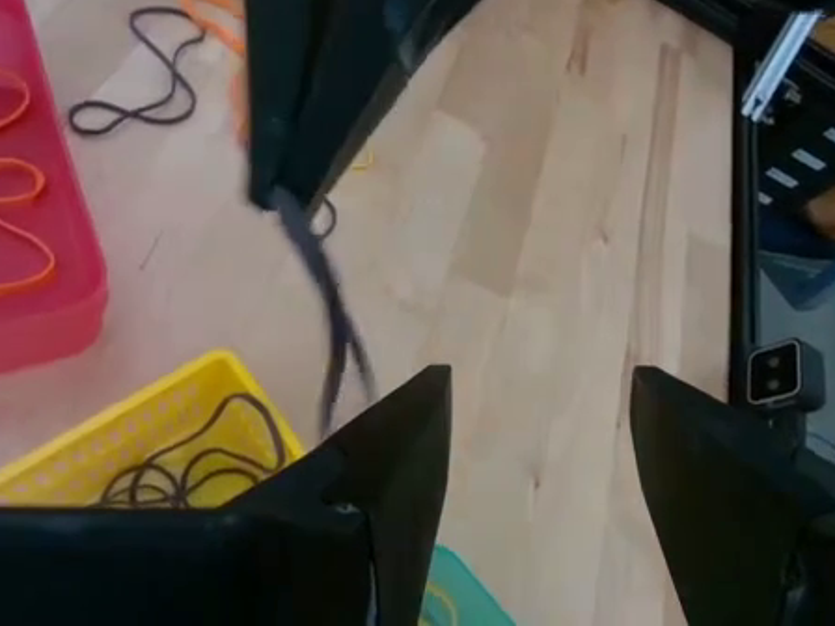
(1) To push the yellow basket seen at x=64, y=474 off the farther of the photo's left and right edges, which side of it do I poke, right or left?
Solution: left
(2) To find the yellow basket seen at x=64, y=474 in a copy of this photo flipped top-to-bottom, should you look on the left or right?
Solution: left
